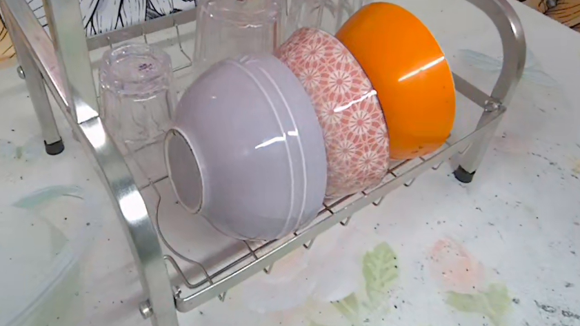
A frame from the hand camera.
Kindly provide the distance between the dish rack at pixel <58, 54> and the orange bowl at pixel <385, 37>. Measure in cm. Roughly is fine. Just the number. 21
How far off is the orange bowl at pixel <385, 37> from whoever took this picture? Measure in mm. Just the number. 314
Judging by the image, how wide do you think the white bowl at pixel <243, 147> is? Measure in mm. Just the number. 96
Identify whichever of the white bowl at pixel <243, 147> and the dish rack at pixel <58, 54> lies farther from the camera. white bowl
